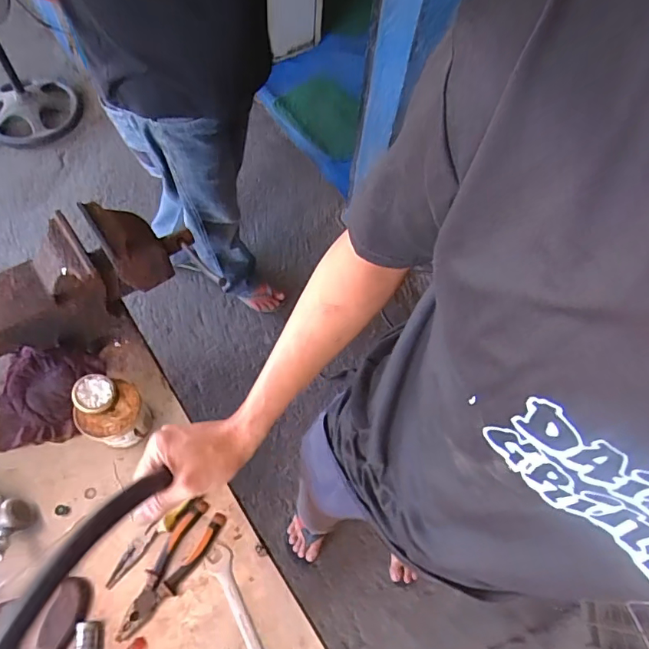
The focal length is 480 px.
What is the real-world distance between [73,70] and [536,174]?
2.817m

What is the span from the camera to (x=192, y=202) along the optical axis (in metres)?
1.197

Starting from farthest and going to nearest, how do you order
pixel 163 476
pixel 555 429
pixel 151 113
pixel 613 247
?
1. pixel 151 113
2. pixel 163 476
3. pixel 555 429
4. pixel 613 247

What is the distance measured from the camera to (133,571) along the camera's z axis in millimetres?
686

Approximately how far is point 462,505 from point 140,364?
0.631 meters

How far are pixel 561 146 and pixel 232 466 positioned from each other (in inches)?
15.89

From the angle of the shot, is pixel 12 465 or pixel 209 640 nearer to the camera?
pixel 209 640

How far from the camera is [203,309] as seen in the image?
66.86 inches

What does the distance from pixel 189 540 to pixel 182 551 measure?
1.7cm

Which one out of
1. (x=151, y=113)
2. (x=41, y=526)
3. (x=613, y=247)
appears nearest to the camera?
(x=613, y=247)

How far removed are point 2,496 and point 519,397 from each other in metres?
0.790

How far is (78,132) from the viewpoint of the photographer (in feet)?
7.324

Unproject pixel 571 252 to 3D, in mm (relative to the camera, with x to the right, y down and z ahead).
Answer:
(106, -31, 204)

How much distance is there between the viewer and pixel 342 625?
1.354 m

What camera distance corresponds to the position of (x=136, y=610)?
64.7 cm

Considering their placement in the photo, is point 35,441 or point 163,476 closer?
point 163,476

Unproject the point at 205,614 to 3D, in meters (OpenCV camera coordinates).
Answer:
(-0.165, 0.402, 0.665)

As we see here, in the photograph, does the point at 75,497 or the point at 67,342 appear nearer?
the point at 75,497

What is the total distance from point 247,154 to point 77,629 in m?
1.836

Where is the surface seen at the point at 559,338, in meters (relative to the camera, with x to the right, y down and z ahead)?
(0.111, 0.007, 0.227)

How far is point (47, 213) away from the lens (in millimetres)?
2021

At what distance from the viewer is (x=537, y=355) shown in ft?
0.793

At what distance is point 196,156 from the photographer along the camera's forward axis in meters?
1.031
